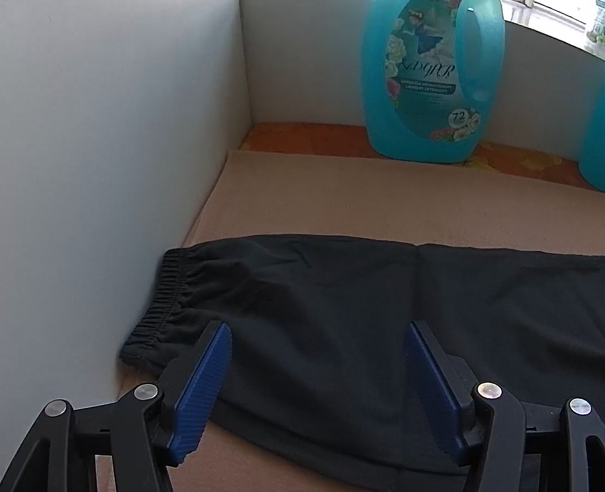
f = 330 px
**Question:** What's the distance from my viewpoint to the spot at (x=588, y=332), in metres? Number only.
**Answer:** 0.199

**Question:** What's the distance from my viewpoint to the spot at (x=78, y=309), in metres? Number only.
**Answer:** 0.167

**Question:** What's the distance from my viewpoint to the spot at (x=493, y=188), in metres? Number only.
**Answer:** 0.328

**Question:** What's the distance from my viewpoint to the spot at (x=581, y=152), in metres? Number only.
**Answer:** 0.354

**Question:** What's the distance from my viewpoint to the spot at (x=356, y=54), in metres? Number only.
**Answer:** 0.344

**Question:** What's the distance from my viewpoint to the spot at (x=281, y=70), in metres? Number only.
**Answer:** 0.380

